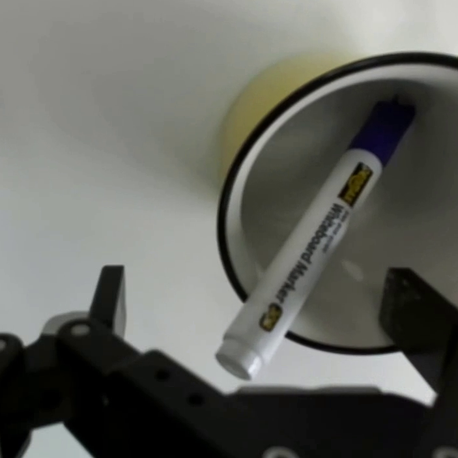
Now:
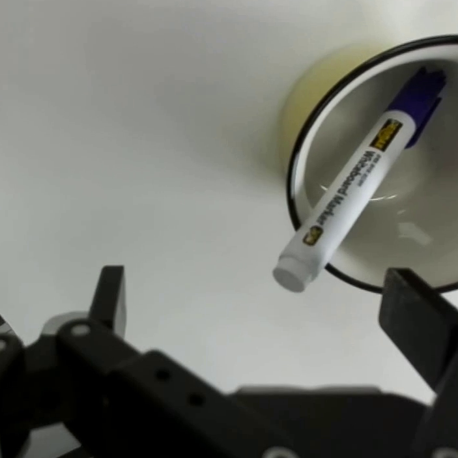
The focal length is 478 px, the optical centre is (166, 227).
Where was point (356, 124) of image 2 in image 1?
[308, 142]
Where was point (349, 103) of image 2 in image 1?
[301, 118]
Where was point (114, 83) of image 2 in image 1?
[36, 59]
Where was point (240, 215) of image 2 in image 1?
[172, 230]
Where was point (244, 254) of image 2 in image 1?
[173, 272]
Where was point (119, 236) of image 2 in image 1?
[31, 239]
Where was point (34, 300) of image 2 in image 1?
out of view
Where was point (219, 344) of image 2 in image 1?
hidden
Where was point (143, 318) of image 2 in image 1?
hidden
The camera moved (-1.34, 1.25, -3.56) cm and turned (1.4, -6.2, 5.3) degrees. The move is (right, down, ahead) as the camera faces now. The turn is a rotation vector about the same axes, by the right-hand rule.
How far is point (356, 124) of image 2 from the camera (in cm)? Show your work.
In image 1: (308, 142)
Lens distortion: small
With the camera's turn undone = (308, 142) rotated by (-1.4, 6.2, -5.3) degrees = (357, 135)
Parallax in y = 135 - 124 = 11 px
Pixels from centre = 135 - 227 = -92 px
Depth = (focal length * move down - pixels from centre * move ahead) / parallax = (478 * 1.25 - (-92) * (-3.56)) / 11 = (597.5 - 327.52) / 11 = 269.98 / 11 = 24.5 cm
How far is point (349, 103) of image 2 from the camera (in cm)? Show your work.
In image 1: (301, 118)
Lens distortion: small
With the camera's turn undone = (301, 118) rotated by (-1.4, 6.2, -5.3) degrees = (347, 112)
Parallax in y = 112 - 103 = 9 px, too small to triangulate
Depth ≈ 24.2 cm
